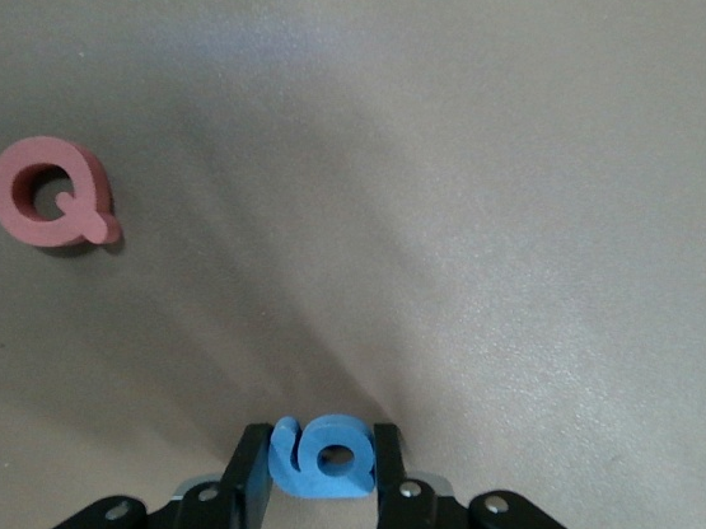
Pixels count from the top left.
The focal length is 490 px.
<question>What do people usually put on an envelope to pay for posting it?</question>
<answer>A postage stamp</answer>
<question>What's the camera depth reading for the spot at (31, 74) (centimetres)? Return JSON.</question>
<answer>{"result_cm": 15.1}</answer>
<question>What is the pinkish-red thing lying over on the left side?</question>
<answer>A letter Q</answer>
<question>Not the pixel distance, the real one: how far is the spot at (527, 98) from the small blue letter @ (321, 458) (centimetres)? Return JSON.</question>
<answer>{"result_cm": 12.7}</answer>
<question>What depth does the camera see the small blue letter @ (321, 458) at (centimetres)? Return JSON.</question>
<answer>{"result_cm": 15.1}</answer>
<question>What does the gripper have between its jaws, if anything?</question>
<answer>It is holding a blue foam-like letter.</answer>
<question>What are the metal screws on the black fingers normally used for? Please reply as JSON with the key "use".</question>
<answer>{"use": "fastening parts together"}</answer>
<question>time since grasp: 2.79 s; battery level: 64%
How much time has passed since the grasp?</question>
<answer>It has been 2.79 seconds since the grasp.</answer>
